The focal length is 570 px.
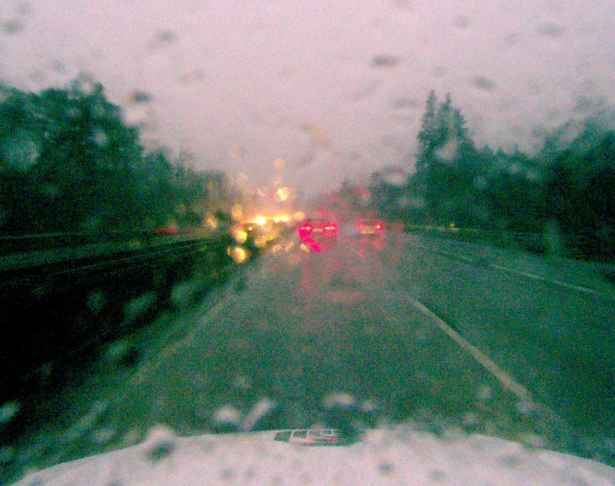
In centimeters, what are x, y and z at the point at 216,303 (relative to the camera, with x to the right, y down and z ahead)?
(-162, 106, 1014)

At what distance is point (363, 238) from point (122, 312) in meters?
34.1

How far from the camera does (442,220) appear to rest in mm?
41744

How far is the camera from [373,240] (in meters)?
41.4

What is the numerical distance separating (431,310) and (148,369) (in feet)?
15.8

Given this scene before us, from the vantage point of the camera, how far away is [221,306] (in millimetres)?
10244

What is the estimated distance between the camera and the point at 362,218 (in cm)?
4139

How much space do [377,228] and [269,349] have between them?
116 ft

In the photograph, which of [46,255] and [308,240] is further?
[308,240]

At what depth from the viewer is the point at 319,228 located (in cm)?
2711

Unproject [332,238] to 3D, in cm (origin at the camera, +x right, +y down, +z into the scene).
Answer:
(117, -21, 2711)

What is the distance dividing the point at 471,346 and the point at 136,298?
18.5 feet

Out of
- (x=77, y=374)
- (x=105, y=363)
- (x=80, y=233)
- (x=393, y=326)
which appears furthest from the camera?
(x=80, y=233)

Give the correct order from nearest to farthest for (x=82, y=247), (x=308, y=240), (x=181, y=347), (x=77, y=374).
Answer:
(x=77, y=374) < (x=181, y=347) < (x=82, y=247) < (x=308, y=240)

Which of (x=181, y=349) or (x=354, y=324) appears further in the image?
(x=354, y=324)

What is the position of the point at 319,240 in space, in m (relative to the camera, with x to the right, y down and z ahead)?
(0.54, -0.16, 27.08)

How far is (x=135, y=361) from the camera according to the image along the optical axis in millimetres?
6157

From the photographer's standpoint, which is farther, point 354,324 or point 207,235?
point 207,235

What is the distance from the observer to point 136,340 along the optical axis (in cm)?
757

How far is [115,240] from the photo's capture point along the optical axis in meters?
11.4

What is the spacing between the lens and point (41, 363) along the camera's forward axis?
571 centimetres

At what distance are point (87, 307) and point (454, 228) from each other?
3586cm

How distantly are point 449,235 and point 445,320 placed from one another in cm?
3467
